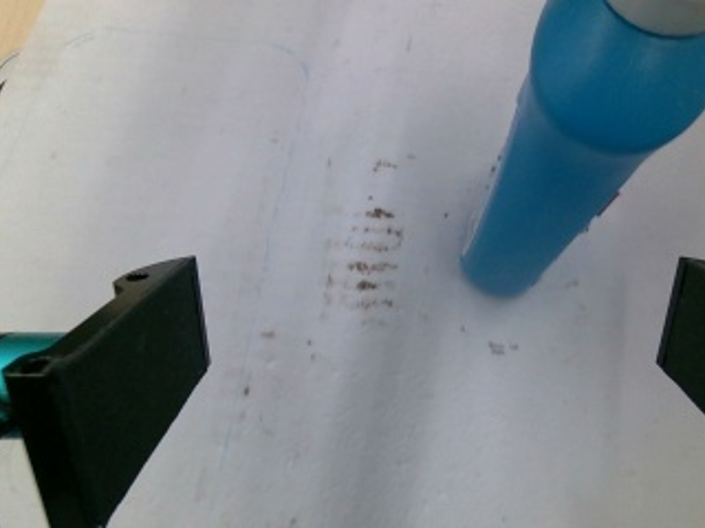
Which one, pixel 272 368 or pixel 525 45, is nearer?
pixel 272 368

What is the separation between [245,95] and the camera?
32.3 cm

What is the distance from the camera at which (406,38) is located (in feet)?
1.080

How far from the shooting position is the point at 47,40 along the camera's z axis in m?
0.350

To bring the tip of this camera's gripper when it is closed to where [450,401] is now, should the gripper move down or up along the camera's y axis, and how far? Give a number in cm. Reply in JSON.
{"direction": "down", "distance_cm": 6.6}

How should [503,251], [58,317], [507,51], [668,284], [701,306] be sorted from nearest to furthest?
[701,306] < [503,251] < [668,284] < [58,317] < [507,51]

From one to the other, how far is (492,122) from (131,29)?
261 millimetres

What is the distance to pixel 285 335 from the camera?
26.9 cm

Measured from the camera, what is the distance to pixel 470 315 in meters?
0.264

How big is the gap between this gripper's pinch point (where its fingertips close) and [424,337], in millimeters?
155

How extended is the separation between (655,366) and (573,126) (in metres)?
0.186

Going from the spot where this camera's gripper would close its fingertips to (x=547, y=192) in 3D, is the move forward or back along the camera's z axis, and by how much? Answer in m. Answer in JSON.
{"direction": "forward", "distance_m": 0.044}

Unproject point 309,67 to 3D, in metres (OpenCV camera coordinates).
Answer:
(-0.029, -0.134, 0.327)

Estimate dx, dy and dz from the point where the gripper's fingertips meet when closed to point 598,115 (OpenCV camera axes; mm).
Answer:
(46, -46, 7)

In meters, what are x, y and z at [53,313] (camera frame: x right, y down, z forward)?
(-0.169, 0.028, 0.284)

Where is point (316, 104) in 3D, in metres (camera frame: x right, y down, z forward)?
(-0.023, -0.105, 0.317)

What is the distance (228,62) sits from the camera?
333mm

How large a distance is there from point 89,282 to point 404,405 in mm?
194

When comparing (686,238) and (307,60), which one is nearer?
(686,238)

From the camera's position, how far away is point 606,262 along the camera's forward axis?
0.878ft

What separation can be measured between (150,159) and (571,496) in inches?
12.21

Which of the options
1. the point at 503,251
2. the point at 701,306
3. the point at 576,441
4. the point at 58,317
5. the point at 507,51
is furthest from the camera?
the point at 507,51

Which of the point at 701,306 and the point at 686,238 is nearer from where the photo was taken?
the point at 701,306

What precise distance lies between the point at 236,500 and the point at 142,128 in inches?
9.21

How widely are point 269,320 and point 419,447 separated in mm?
106

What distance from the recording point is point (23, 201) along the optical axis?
31.0 cm

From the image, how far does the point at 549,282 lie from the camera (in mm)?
266
